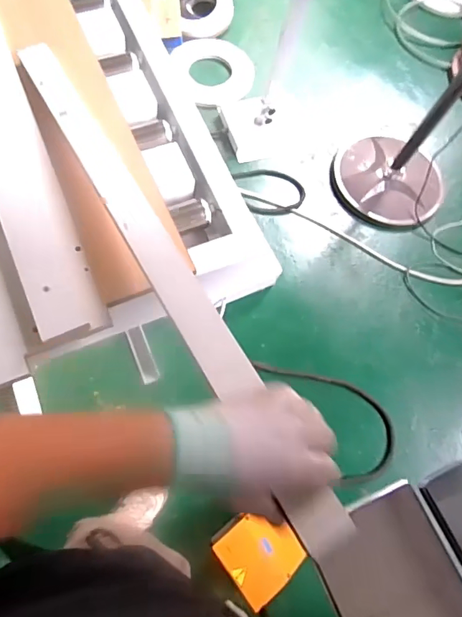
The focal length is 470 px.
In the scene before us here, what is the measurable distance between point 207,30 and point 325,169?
2.695 ft

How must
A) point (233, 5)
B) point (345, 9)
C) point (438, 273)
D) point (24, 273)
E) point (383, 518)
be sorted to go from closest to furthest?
1. point (24, 273)
2. point (383, 518)
3. point (438, 273)
4. point (233, 5)
5. point (345, 9)

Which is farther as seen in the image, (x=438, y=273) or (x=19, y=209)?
(x=438, y=273)

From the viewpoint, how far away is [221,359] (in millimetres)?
501

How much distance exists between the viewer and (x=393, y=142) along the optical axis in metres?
1.875

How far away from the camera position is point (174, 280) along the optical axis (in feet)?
1.761

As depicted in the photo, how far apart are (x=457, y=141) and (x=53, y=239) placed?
5.980ft

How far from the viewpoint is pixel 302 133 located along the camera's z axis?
1.853 metres

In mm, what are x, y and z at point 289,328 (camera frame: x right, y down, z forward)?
(197, 62, 1671)

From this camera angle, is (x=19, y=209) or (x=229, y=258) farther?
(x=229, y=258)

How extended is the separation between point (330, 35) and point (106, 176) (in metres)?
2.131

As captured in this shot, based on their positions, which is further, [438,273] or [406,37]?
[406,37]

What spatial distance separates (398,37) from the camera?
216.0 centimetres

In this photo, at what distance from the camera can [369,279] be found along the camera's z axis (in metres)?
1.760

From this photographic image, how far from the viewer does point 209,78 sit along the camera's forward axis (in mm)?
1939

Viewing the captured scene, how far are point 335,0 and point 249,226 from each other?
152.1 cm

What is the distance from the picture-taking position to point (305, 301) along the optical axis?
1699 mm

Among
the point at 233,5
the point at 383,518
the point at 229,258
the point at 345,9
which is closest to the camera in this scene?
the point at 383,518

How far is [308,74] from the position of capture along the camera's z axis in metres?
2.260

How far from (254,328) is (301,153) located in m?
0.750

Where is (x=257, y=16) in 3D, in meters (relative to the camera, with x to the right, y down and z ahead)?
(0.119, -1.317, 1.999)

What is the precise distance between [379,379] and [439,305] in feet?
1.162

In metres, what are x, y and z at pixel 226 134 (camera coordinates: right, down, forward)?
(-0.022, -0.731, 1.897)
